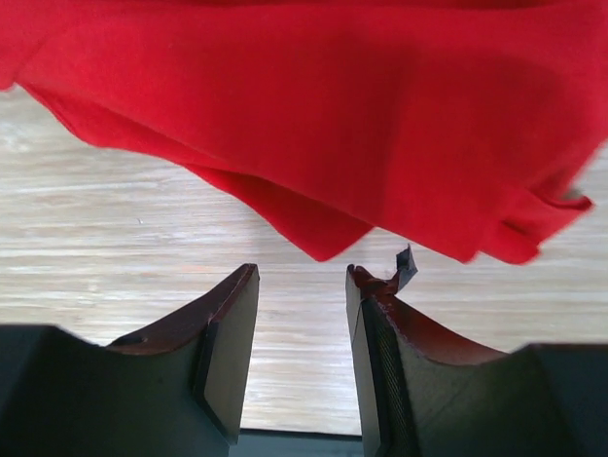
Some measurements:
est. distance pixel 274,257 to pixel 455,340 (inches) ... 4.5
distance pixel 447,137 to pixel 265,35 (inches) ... 3.1
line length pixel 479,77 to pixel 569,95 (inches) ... 1.2
